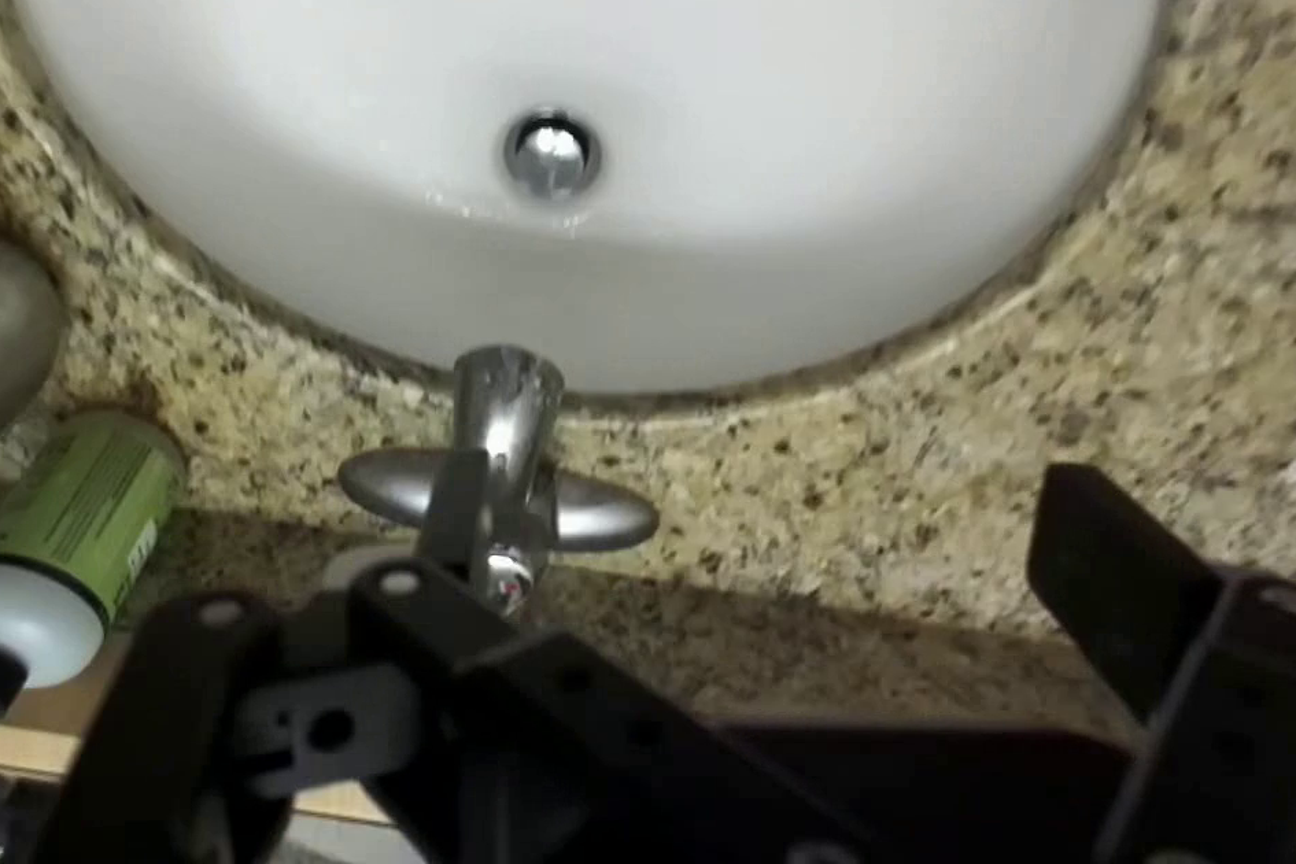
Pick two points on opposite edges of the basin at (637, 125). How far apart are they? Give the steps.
Physical span ≈ 40.0 cm
Edges: (87, 134), (1112, 134)
Span in the image = 1112 - 87 = 1025 px
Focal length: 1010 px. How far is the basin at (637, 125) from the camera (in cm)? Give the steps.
Distance from the camera = focal length · physical span / span in the image = 1010 · 40.0 / 1025 = 39.4 cm
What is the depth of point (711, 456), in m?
0.48
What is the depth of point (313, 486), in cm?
52.6
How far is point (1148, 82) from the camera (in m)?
0.35
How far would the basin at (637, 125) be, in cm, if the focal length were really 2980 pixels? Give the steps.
Distance from the camera = focal length · physical span / span in the image = 2980 · 40.0 / 1025 = 116.3 cm
